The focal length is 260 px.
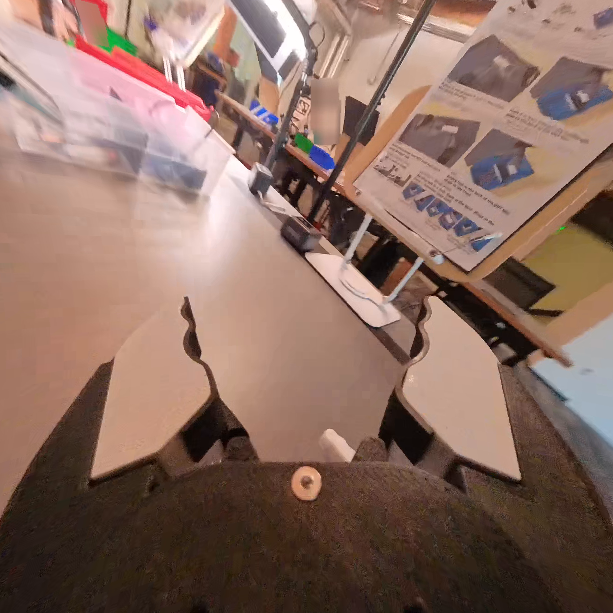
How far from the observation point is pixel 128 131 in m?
0.361

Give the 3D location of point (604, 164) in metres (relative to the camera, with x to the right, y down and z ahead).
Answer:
(0.390, -0.186, 0.337)

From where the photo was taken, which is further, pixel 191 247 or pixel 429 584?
pixel 191 247

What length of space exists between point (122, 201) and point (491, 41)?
0.631m

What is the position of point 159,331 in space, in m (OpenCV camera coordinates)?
(-0.054, 0.009, 0.094)

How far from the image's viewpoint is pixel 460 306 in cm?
153.6

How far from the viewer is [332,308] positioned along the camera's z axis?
0.452 meters

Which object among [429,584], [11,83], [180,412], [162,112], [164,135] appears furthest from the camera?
[162,112]

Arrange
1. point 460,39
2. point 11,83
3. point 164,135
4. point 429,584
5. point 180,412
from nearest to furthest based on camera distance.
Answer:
point 429,584, point 180,412, point 11,83, point 164,135, point 460,39

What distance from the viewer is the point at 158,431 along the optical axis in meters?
0.062

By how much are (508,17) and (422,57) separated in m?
5.239

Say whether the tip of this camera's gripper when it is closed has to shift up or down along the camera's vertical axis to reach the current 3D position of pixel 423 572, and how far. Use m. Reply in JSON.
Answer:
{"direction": "down", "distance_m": 0.049}

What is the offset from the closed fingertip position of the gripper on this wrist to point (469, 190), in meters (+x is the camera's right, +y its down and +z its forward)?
(0.262, -0.178, 0.268)

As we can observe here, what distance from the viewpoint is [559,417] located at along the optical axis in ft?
9.589

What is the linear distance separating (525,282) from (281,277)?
223.0 cm

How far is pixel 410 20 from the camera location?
3962mm

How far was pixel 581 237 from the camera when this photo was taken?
4.850m

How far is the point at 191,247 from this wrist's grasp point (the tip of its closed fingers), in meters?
0.284

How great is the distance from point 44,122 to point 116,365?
43.3cm

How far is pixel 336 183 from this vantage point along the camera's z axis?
1840mm

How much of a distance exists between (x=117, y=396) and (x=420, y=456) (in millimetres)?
83

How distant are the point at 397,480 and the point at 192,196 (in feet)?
1.821

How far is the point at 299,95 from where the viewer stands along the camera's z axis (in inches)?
30.13

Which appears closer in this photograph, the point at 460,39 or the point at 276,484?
the point at 276,484

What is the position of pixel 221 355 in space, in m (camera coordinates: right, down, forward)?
(-0.085, 0.049, 0.257)

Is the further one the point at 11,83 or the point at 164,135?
the point at 164,135

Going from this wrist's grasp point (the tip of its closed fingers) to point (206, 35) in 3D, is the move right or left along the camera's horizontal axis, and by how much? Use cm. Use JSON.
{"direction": "left", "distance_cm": 32.6}
